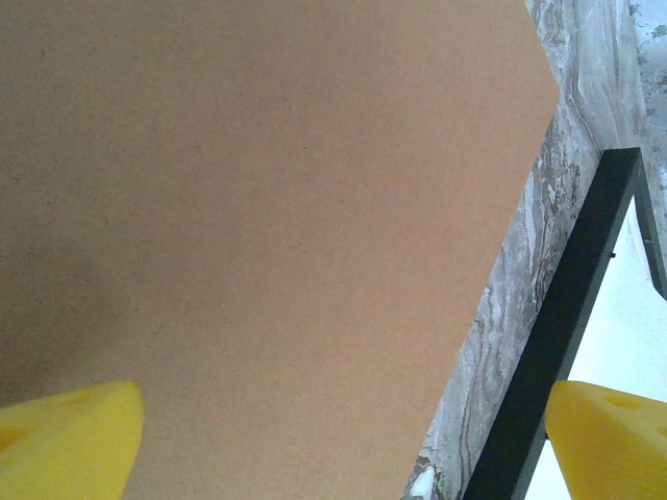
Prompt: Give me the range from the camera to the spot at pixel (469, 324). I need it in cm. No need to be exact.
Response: 23

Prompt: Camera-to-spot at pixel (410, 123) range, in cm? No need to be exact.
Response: 18

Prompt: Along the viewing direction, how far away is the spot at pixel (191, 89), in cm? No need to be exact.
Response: 11

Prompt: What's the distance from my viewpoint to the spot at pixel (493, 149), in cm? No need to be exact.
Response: 22

